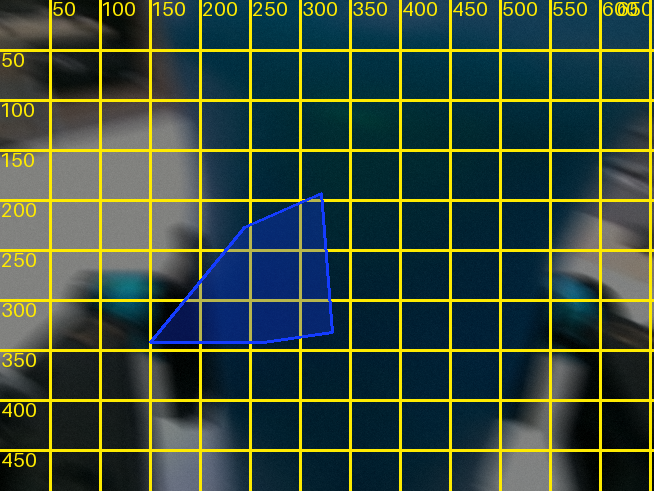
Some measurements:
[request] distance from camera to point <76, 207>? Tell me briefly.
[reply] Depth: 32.2 centimeters.
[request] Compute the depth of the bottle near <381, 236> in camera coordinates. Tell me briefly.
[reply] The camera is 5.3 centimeters from the bottle near <381, 236>.
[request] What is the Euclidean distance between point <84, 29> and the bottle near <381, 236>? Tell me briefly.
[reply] About 132.2 centimeters.
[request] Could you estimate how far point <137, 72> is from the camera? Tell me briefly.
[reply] 202.6 centimeters, roughly.
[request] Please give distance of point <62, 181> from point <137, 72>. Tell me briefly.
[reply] Just about 195.4 centimeters.
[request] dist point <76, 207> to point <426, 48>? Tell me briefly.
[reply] Around 34.3 centimeters.
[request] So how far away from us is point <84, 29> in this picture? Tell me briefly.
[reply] Roughly 108.0 centimeters from the viewpoint.
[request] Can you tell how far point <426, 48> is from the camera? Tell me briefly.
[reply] The depth is 4.3 centimeters.
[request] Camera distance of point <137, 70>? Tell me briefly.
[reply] The camera is 202.3 centimeters from point <137, 70>.
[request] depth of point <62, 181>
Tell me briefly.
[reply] Looks like 35.6 centimeters.
